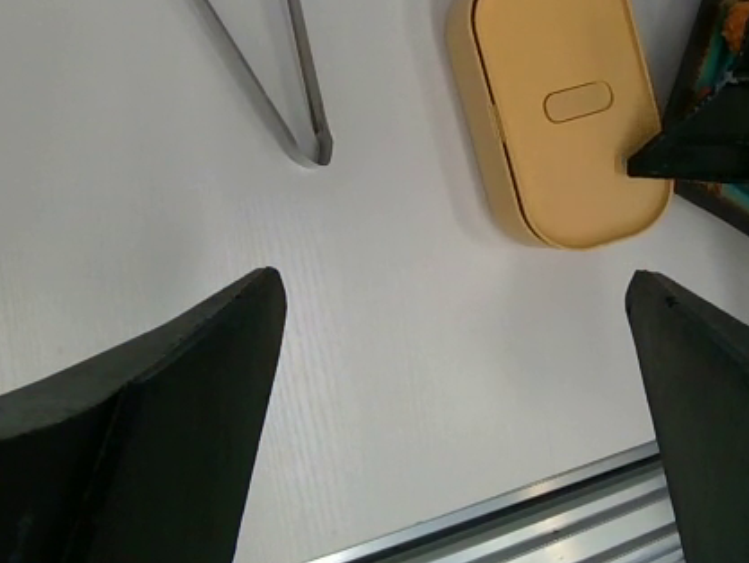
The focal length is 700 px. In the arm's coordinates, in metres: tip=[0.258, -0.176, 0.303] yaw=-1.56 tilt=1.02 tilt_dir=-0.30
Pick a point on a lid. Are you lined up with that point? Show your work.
Lid: at (561, 54)
Where the gripper would land if lowered straight down: (238, 267)
Offset right in the image ≈ 0.190 m
Offset up in the image ≈ 0.140 m
Image right, in the arm's axes = (cos(yaw), sin(yaw)) = (cos(-1.56), sin(-1.56)) = (0.011, -1.000)
Image up, in the arm's axes = (-sin(yaw), cos(yaw)) = (1.000, 0.011)
Move = offset right · image right + offset up · image up = 0.190 · (0.011, -1.000) + 0.140 · (1.000, 0.011) = (0.142, -0.188) m
Target = tip + move = (0.258, -0.176) + (0.142, -0.188) = (0.400, -0.364) m
Length of the move = √(0.142² + (-0.188)²) = 0.236 m
Lined up (within 0.02 m)? 0.236 ≥ 0.02, so no
